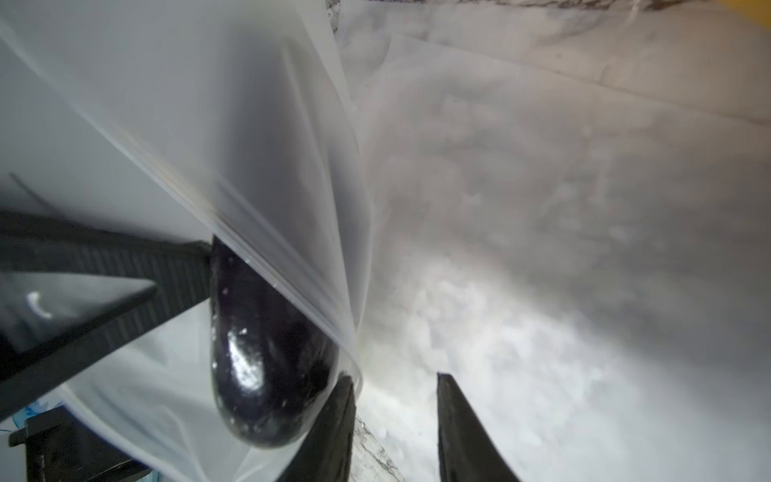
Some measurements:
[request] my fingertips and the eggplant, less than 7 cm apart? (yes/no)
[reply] yes
